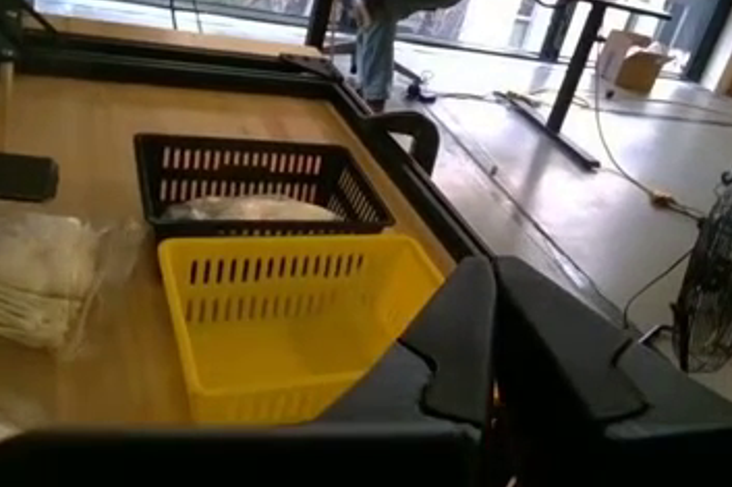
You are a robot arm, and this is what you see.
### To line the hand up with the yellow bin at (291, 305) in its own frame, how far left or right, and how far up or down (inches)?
Left by 3.8 inches and down by 6.5 inches

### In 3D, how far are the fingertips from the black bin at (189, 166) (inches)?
16.2 inches

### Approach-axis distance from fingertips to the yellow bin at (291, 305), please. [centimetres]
24.8 centimetres

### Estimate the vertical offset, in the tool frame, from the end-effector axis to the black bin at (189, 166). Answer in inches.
Down by 4.5 inches

